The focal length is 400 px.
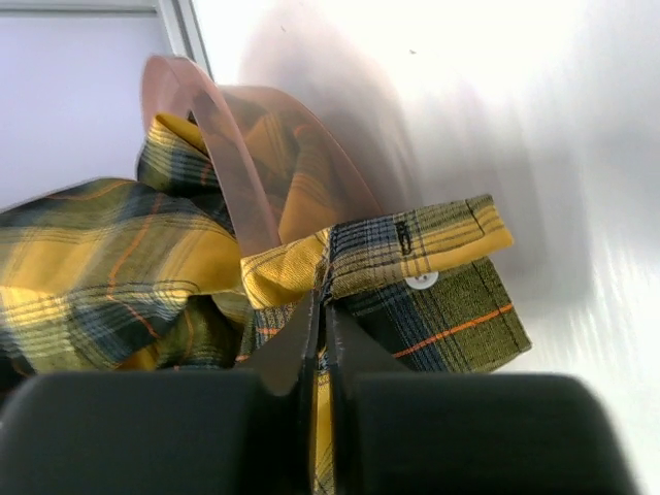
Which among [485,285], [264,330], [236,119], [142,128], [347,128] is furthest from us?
[142,128]

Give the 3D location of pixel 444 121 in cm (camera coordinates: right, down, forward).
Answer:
(5.9, -6.7, 20.7)

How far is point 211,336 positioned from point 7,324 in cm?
9.9

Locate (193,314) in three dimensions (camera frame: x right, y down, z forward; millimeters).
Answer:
(-81, 37, 236)

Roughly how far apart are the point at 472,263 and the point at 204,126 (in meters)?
0.13

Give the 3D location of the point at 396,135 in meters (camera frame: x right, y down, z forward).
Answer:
(0.039, -0.070, 0.244)

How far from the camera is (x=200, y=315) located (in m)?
0.24

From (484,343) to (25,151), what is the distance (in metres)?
0.58

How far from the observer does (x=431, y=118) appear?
8.48 inches

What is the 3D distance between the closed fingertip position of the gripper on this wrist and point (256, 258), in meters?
0.03

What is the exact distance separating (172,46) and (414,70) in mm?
440

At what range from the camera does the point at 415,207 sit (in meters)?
0.25

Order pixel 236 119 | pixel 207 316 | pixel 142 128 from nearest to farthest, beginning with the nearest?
pixel 236 119 → pixel 207 316 → pixel 142 128

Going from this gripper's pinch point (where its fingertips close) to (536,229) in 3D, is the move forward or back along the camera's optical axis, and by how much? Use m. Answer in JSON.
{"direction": "forward", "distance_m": 0.028}

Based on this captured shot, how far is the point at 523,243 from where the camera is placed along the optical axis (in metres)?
0.18

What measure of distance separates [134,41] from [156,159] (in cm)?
42.9

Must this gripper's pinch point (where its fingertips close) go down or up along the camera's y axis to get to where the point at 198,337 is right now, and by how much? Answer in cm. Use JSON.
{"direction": "down", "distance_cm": 3.2}

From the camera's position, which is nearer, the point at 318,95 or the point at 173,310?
the point at 173,310

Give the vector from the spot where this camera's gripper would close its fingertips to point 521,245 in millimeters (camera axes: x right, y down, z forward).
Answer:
(90, -22, 37)

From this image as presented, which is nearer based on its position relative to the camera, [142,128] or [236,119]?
[236,119]

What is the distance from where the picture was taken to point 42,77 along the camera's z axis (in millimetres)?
504

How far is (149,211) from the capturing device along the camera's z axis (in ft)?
0.69

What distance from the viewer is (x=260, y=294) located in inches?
5.95

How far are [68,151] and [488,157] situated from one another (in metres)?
0.53

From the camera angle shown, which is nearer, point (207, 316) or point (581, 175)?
point (581, 175)

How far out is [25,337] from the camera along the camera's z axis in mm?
195

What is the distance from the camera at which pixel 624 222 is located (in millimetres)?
145
